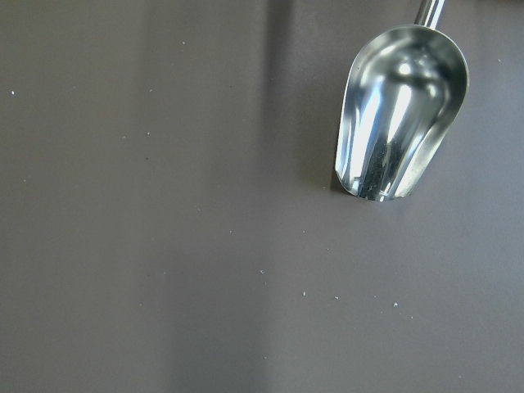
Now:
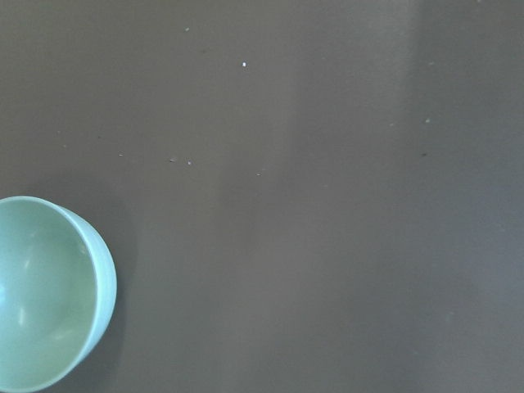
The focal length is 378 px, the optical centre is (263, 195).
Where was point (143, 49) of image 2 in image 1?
out of view
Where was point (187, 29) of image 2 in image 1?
out of view
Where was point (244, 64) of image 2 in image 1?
out of view
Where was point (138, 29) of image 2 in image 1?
out of view
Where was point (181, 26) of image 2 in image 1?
out of view
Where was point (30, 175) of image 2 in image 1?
out of view
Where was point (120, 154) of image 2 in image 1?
out of view
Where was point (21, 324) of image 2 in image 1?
out of view
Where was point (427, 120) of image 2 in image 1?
[123, 138]
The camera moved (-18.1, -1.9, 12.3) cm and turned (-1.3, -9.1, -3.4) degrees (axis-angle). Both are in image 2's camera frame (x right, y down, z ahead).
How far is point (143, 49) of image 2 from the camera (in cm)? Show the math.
In image 1: out of view, so can't triangulate
Estimated depth ≈ 30.3 cm
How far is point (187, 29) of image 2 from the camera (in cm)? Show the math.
In image 1: out of view, so can't triangulate
Estimated depth ≈ 29.6 cm
